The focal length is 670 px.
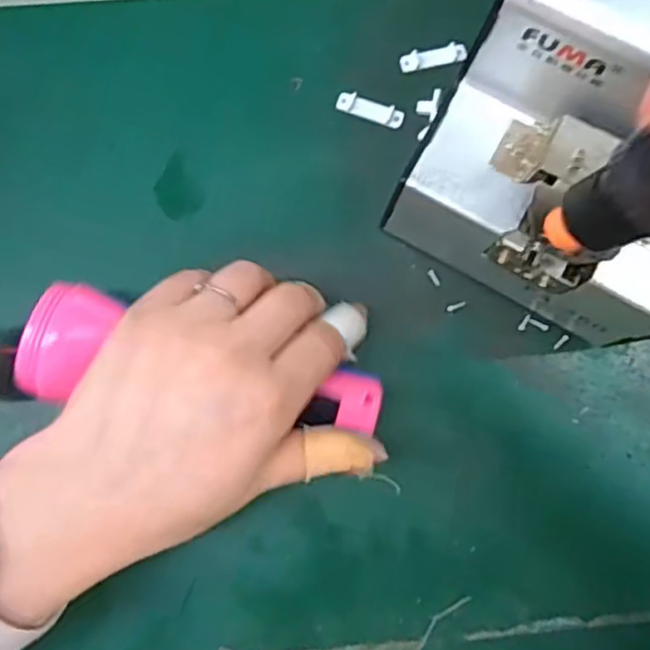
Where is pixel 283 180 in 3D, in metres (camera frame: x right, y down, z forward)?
(-0.023, -0.080, 0.355)

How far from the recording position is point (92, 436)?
0.817ft

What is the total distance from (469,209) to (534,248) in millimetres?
32

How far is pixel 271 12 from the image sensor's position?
359 mm

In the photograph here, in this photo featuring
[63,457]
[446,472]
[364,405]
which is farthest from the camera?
[446,472]

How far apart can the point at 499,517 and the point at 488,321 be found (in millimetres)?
92

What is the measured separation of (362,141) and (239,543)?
0.208 metres

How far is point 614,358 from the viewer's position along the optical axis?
1.147ft

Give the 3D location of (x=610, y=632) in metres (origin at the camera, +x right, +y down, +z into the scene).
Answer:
(0.127, 0.133, 0.333)

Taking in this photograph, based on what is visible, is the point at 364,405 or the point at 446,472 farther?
the point at 446,472

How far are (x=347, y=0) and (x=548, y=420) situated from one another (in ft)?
0.826

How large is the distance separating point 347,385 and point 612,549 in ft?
0.494

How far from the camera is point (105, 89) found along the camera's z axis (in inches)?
13.59

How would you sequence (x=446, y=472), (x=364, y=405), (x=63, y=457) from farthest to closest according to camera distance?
1. (x=446, y=472)
2. (x=364, y=405)
3. (x=63, y=457)

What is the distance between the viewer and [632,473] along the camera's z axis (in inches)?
13.54

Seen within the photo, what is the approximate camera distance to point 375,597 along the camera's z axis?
0.333 metres

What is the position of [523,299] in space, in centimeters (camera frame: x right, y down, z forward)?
(10.1, -1.6, 34.8)

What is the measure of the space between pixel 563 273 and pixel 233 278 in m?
0.137

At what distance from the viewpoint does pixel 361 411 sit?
0.304 m

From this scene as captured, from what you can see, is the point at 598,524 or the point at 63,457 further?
the point at 598,524

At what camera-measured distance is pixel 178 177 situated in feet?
1.144

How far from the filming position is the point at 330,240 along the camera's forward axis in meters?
0.350

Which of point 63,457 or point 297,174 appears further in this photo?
point 297,174
